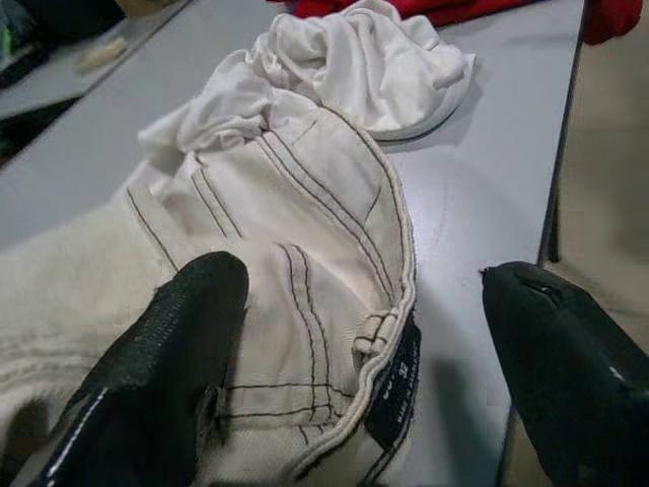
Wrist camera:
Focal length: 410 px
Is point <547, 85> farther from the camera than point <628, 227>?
no
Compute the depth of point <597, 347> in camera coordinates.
Somewhere near 6.4 centimetres.
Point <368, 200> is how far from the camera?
Estimated at 15.5 centimetres.
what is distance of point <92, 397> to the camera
I'd estimate 5.7 centimetres.
